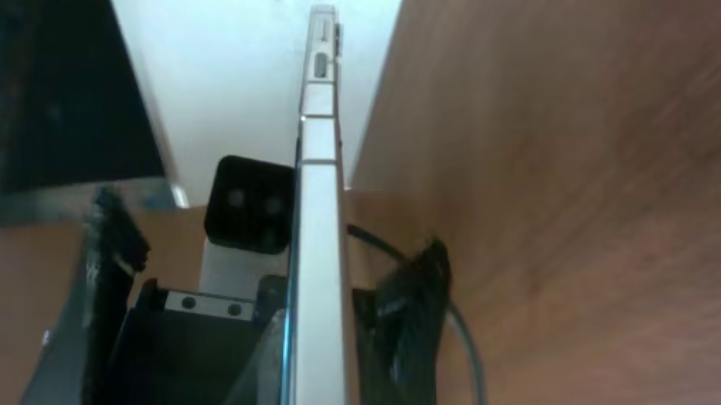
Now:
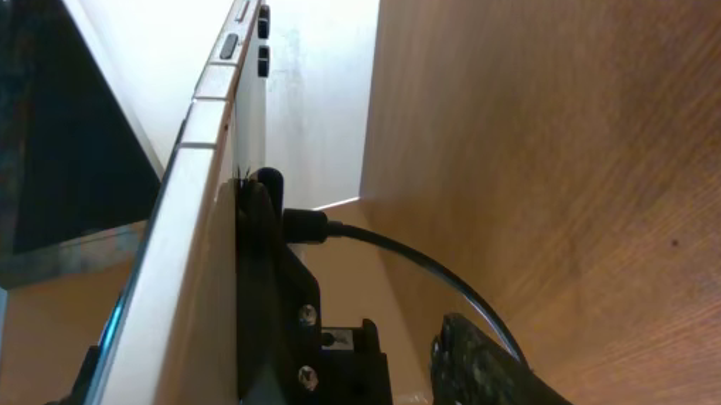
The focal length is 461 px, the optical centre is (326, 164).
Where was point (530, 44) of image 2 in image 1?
[545, 61]
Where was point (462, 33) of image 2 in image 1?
[480, 41]
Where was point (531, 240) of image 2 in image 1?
[515, 244]
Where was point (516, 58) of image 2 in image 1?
[529, 72]
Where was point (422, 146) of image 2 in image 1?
[422, 145]
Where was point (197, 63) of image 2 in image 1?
[217, 30]
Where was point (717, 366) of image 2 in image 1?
[668, 371]
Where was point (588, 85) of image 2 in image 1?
[594, 106]
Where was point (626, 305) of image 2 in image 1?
[595, 311]
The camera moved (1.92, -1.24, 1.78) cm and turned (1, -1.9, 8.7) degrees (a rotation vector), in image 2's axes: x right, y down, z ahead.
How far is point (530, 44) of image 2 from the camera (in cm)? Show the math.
In image 1: (545, 61)
Lens distortion: small
Corrected for the turn = (545, 61) rotated by (-1, 1.9, -8.7) degrees = (545, 34)
Disparity in x = 545 - 530 = 15 px
Pixels from centre = 545 - 326 = 219 px
Depth = (focal length · move right - pixels from centre · move ahead) / disparity = (461 · 1.92 - 219 · 1.78) / 15 = (885.12 - 389.82) / 15 = 495.3 / 15 = 33.0 cm
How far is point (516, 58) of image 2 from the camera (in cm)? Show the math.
In image 1: (529, 72)
Lens distortion: small
Corrected for the turn = (529, 72) rotated by (-1, 1.9, -8.7) degrees = (531, 48)
Disparity in x = 531 - 516 = 15 px
Pixels from centre = 531 - 326 = 205 px
Depth = (focal length · move right - pixels from centre · move ahead) / disparity = (461 · 1.92 - 205 · 1.78) / 15 = (885.12 - 364.9) / 15 = 520.22 / 15 = 34.7 cm
